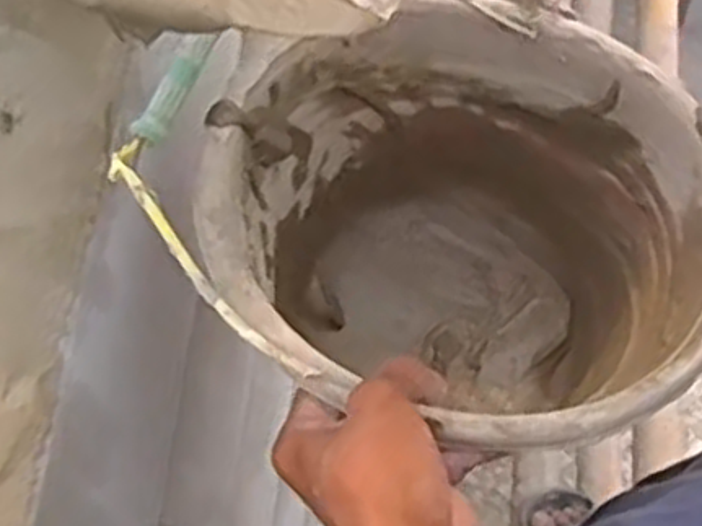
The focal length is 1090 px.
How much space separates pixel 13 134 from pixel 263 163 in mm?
143

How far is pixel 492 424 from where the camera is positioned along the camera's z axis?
1.665 ft

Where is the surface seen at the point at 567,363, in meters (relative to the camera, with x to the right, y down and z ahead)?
(0.144, 0.067, 0.713)

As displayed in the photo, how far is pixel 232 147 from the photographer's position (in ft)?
1.906

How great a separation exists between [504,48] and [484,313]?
0.189 m

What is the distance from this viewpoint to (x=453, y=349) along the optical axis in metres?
0.721

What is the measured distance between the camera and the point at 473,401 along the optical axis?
70.8 cm

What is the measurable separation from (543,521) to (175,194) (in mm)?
974

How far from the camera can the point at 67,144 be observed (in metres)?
0.524

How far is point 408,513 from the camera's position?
1.438 ft

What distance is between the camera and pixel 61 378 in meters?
0.496

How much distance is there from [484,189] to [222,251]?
0.837 feet

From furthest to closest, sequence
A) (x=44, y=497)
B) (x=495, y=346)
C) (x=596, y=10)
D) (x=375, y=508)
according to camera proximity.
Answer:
(x=596, y=10) > (x=495, y=346) > (x=44, y=497) > (x=375, y=508)

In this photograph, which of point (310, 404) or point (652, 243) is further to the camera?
point (652, 243)

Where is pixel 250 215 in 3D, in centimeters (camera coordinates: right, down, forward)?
(-5.6, -2.6, 61.5)

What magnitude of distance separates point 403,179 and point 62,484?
33.4 centimetres

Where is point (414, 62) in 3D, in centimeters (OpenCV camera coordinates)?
(3.9, -12.1, 65.8)

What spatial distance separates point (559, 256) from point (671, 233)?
11.5 centimetres

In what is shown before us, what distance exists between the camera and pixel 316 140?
0.672 meters

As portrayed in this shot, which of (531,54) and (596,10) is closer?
(531,54)

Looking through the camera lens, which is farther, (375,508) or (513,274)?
(513,274)

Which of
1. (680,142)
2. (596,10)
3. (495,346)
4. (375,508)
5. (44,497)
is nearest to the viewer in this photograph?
(375,508)

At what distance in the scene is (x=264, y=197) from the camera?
640 mm
